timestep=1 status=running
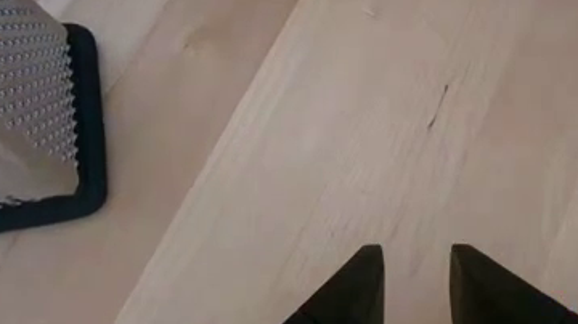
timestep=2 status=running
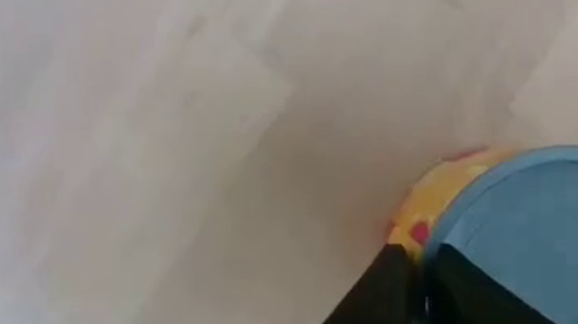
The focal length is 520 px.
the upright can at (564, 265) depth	11.1 cm.
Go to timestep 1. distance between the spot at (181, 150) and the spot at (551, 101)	15.6 cm.
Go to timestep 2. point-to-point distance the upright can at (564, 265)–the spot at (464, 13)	6.4 cm.
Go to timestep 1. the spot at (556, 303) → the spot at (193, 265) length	15.2 cm.
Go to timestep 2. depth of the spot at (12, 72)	11.4 cm.
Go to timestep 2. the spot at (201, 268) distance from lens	12.1 cm.
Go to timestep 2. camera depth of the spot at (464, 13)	12.1 cm.
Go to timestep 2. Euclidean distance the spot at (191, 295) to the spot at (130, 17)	6.2 cm.
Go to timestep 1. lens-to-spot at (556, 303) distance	7.2 cm.
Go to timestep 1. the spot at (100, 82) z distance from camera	22.2 cm.
